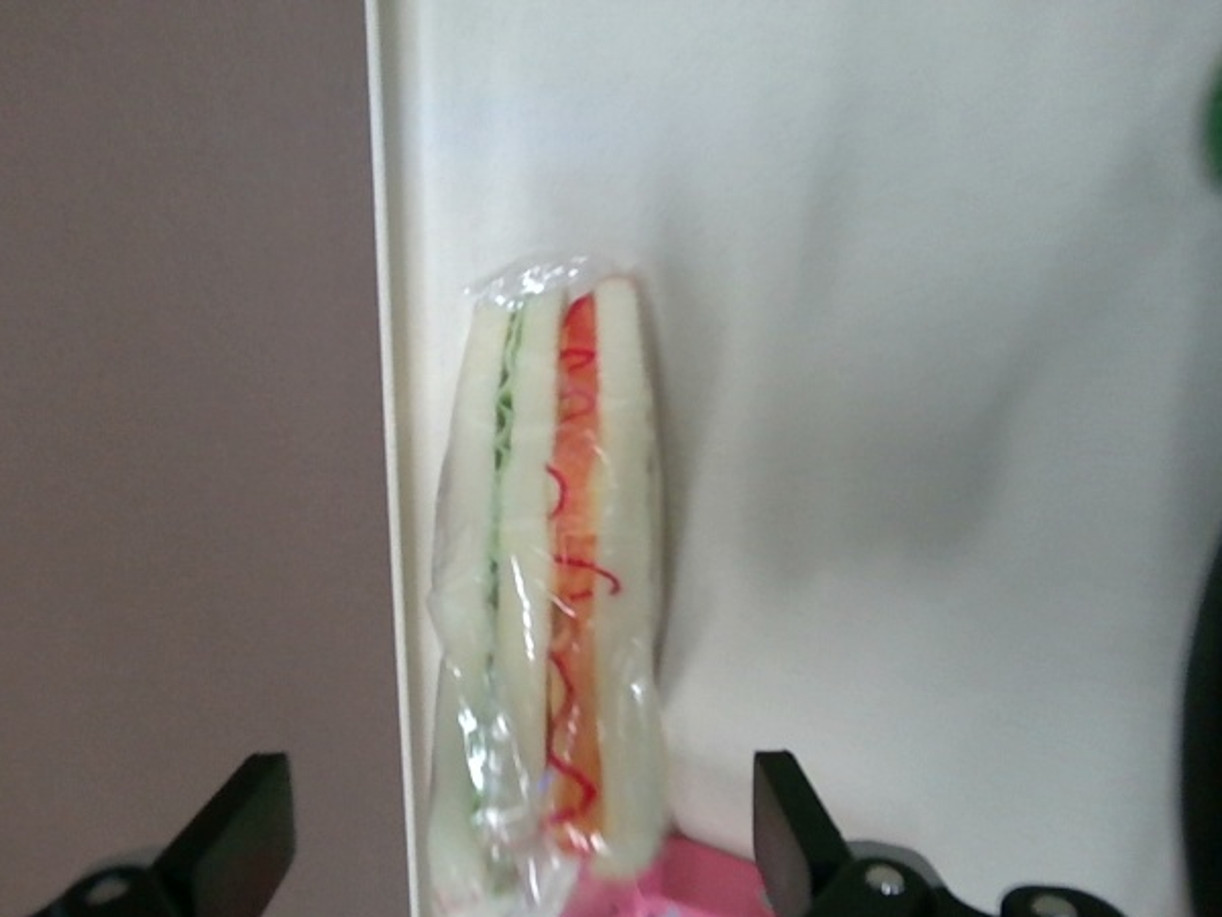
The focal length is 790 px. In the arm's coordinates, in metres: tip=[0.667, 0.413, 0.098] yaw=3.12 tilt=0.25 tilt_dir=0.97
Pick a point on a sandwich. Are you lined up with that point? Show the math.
Sandwich: pixel (548, 653)
Spot straight below the gripper: (553, 683)
Error right in the picture: about -0.001 m
Error up in the picture: about 0.006 m
Picture right, in the arm's axes = (cos(yaw), sin(yaw)) = (cos(3.12), sin(3.12)) = (-1.000, 0.022)
Picture up, in the arm's axes = (-sin(yaw), cos(yaw)) = (-0.022, -1.000)
Move = error right * picture right + error up * picture up = -0.001 * (-1.000, 0.022) + 0.006 * (-0.022, -1.000) = (0.001, -0.006) m
New position = tip + move = (0.667, 0.413) + (0.001, -0.006) = (0.668, 0.407) m
Distance to move = sqrt(0.001^2 + (-0.006)^2) = 0.006 m
Lined up (within 0.02 m)? 0.006 < 0.02, so yes
